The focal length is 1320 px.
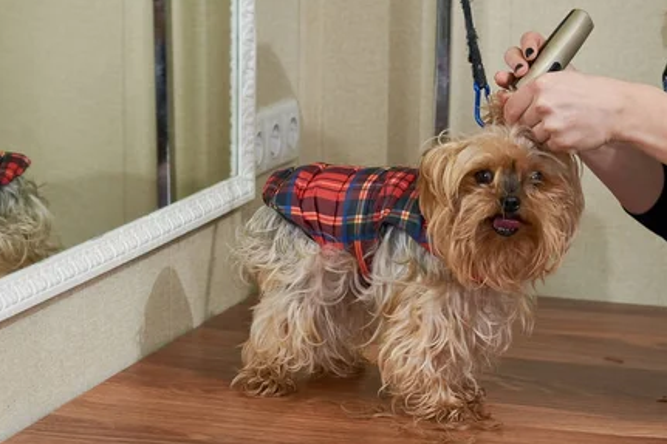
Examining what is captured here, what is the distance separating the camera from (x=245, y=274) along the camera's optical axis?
1918 mm

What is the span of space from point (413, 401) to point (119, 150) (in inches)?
18.7

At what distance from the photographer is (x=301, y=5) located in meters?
2.12

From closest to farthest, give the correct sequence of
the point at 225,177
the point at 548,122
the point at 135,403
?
the point at 548,122
the point at 135,403
the point at 225,177

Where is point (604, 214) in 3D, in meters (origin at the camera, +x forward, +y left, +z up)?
(2.04, -0.42, 0.01)

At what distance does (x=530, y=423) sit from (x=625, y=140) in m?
0.38

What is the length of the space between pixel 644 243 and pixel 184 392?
2.65 ft

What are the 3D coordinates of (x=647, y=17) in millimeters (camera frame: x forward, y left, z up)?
(1961, -473, 308)

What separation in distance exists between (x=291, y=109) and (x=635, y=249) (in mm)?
588

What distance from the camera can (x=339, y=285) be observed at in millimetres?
1578

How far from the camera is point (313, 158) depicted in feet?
7.19

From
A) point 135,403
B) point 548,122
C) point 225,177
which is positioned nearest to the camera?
point 548,122

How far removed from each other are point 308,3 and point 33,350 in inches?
34.1

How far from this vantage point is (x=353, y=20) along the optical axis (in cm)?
211

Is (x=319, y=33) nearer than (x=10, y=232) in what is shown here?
No

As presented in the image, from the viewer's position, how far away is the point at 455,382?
5.00 ft

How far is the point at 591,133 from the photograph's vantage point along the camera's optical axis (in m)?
1.31

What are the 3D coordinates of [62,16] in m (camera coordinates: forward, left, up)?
(1.46, 0.30, 0.23)

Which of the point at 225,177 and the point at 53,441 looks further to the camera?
the point at 225,177

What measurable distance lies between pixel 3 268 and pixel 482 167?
52 centimetres

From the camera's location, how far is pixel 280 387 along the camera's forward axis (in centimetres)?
159

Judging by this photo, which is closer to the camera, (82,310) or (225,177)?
(82,310)

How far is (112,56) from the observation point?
1.58 metres
